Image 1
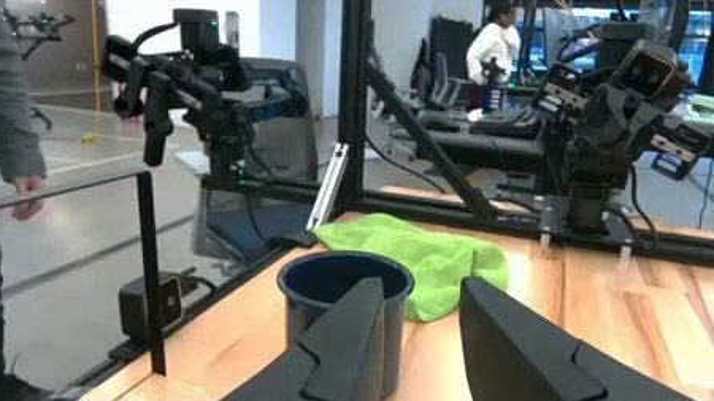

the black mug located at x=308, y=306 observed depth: 34.2 centimeters
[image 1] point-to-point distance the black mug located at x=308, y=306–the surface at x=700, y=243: 64.5 centimeters
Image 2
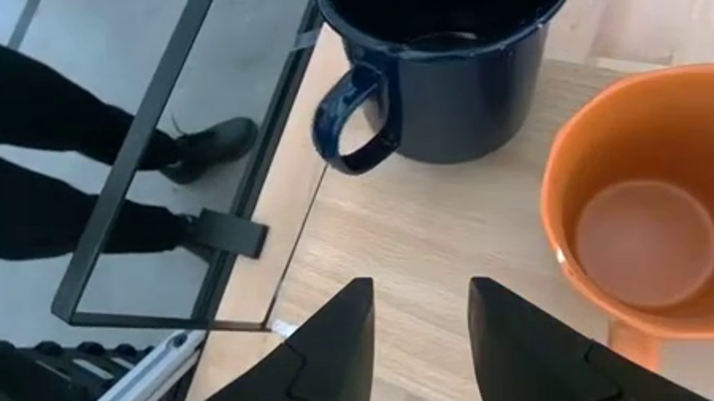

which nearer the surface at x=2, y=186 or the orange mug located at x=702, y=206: the orange mug located at x=702, y=206
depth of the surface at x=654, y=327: 14.5 centimeters
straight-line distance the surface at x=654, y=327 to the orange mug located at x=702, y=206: 10.8 centimeters
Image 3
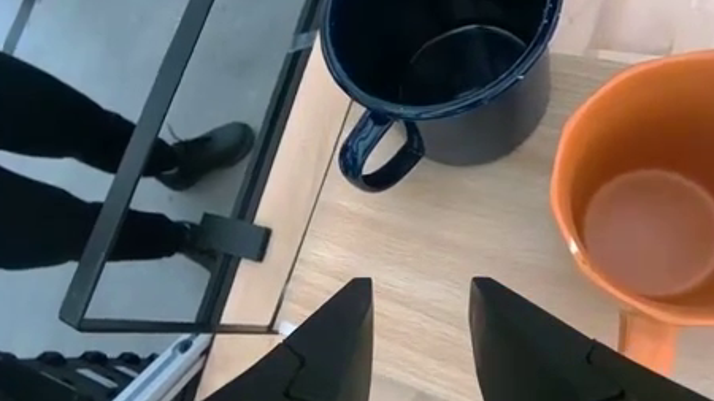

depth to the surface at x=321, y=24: 22.3 centimeters
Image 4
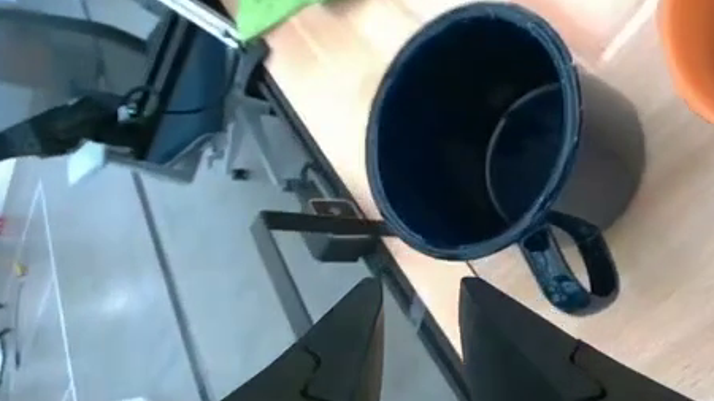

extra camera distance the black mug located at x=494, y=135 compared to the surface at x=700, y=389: 7.3 centimeters
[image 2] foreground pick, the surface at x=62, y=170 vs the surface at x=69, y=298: the surface at x=69, y=298
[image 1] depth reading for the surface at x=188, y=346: 44.1 centimeters
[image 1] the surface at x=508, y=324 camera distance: 8.2 centimeters
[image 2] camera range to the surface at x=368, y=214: 29.3 centimeters
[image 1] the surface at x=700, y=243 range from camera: 71.2 centimeters
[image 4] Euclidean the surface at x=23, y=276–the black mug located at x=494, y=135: 563.3 centimeters
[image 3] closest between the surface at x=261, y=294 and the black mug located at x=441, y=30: the black mug located at x=441, y=30
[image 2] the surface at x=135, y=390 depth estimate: 32.5 centimeters
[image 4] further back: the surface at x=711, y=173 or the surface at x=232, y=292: the surface at x=232, y=292
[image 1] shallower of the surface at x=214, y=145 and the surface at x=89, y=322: the surface at x=214, y=145
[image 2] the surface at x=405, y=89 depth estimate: 20.4 centimeters
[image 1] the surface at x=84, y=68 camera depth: 444.1 centimeters
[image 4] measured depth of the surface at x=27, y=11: 172.3 centimeters
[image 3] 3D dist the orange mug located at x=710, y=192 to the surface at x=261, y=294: 26.6 centimeters
